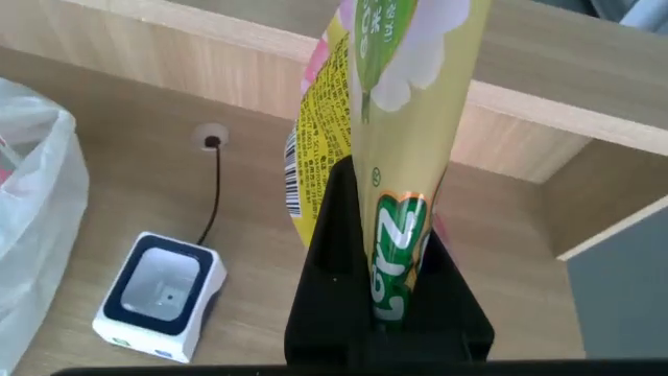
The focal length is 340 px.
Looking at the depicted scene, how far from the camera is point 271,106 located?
556mm

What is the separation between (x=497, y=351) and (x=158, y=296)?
403 millimetres

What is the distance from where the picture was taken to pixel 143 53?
20.61 inches

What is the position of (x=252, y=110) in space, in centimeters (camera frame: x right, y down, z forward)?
(-13.0, -12.6, 57.2)

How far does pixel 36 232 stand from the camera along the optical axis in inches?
13.76

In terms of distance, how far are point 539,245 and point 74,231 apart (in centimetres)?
63.6

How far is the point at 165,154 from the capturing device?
1.649 feet

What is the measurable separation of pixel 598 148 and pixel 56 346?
2.362 feet

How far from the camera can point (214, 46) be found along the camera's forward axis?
487 millimetres

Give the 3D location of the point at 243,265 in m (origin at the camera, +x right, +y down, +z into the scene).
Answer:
(-0.108, 0.102, 0.429)

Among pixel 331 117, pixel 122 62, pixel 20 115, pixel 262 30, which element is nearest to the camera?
pixel 331 117

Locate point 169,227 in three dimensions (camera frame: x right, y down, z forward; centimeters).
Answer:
(-20.7, 5.4, 44.0)

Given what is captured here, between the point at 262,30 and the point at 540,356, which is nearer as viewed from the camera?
the point at 262,30

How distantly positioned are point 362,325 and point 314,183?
0.219 ft

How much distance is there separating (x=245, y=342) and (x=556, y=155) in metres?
0.519

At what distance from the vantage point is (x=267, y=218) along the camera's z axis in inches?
18.50

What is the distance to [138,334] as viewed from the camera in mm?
315

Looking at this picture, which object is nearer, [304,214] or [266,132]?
[304,214]

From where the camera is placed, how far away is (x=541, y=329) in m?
0.442

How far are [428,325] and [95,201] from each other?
1.639ft

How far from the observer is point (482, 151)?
54.7cm

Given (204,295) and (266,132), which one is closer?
(204,295)

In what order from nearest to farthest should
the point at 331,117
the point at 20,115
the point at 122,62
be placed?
the point at 331,117, the point at 20,115, the point at 122,62
